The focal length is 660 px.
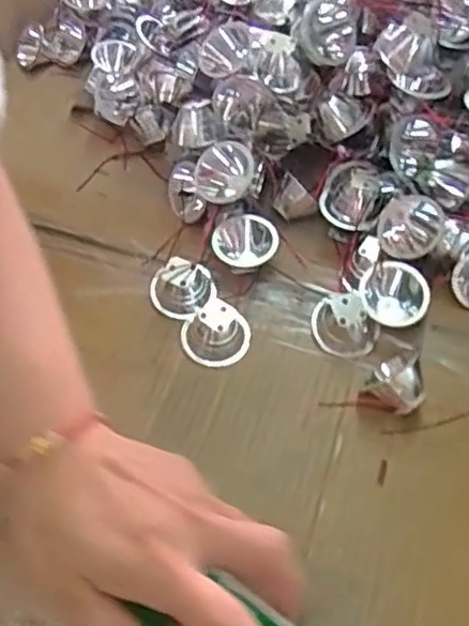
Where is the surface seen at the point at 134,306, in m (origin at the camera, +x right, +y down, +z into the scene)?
(-0.067, -0.006, 0.450)

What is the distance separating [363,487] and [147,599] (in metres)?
0.148

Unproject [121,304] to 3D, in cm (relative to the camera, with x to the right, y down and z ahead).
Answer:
(-7.6, -0.7, 45.1)

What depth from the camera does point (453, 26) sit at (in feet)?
1.398

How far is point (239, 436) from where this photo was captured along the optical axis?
0.402m

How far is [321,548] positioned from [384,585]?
0.036 m

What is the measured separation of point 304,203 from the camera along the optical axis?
0.465m

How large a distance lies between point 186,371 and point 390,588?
0.167m

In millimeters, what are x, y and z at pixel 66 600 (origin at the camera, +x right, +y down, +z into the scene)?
(-68, 116, 287)

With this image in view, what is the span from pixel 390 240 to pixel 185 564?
0.250 metres

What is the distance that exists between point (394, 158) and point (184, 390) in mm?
210

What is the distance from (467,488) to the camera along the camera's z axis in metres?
0.377

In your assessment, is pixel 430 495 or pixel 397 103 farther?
pixel 397 103

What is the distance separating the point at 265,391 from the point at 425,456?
10.1 cm

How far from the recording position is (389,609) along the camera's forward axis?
345 mm

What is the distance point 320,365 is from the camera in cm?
42.7

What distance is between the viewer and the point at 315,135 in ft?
1.547

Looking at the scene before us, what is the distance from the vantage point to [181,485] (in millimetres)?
314

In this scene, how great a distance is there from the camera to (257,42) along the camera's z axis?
44.7 centimetres
